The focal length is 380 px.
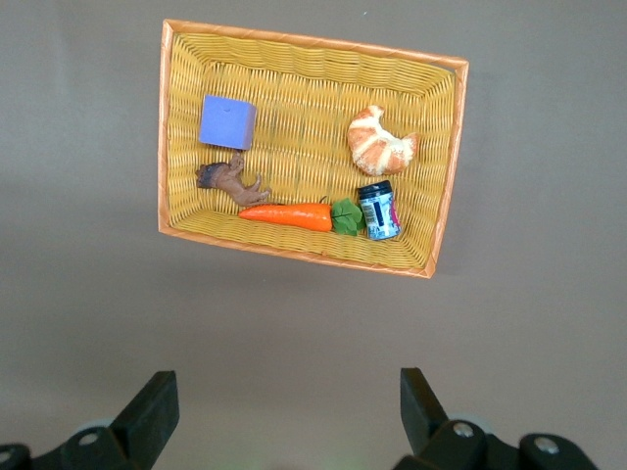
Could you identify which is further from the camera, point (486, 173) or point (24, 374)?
point (24, 374)

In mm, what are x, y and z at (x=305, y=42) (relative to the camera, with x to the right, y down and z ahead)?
(-13, -241, 467)

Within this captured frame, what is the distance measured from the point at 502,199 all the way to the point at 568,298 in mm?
187

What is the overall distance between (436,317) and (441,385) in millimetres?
118

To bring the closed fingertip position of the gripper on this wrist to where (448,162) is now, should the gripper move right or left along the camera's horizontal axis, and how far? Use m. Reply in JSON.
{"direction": "right", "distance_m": 0.181}

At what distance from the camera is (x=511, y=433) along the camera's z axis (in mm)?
620

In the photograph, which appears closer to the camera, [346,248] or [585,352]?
[346,248]

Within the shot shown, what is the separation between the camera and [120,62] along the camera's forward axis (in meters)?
0.561

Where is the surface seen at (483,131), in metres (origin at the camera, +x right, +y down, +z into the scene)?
(0.239, -0.150, 0.538)

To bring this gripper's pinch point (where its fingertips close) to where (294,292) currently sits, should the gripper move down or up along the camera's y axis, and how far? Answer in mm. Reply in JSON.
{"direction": "down", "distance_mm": 29}

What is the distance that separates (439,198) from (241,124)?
0.924 feet

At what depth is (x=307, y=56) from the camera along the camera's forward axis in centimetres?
49.2

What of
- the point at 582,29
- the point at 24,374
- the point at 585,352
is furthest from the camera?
the point at 24,374

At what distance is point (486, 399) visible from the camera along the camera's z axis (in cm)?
61.3

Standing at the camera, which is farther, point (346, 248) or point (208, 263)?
point (208, 263)

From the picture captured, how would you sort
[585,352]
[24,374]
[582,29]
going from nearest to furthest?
[582,29], [585,352], [24,374]

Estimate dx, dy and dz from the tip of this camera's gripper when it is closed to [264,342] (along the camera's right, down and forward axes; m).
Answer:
(-0.075, 0.114, 0.460)

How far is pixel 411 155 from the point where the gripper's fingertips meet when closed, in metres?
0.416

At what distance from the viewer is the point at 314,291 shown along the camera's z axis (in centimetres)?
60.2

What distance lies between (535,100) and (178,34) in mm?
490

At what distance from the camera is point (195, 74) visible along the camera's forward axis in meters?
0.536

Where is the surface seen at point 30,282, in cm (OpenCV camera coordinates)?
(-48.4, 7.8, 63.7)

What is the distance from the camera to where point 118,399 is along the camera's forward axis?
0.666m

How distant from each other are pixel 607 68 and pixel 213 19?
0.550m

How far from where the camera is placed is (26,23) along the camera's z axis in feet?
1.842

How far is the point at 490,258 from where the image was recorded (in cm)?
57.1

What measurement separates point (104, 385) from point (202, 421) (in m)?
0.185
